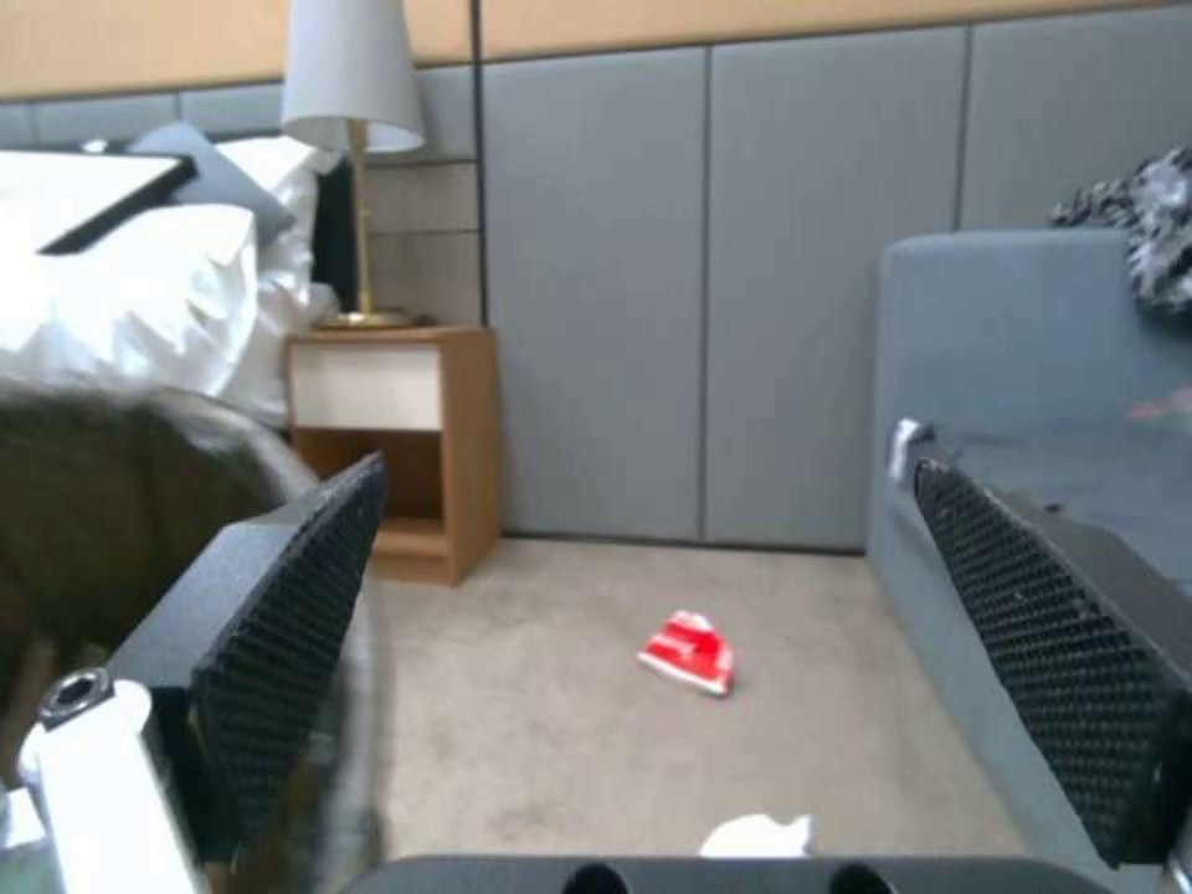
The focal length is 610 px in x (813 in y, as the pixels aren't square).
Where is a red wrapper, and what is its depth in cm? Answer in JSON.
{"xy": [688, 651], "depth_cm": 103.3}
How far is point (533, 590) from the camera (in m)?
1.360
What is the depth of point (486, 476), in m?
1.528
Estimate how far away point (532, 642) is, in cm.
115.0
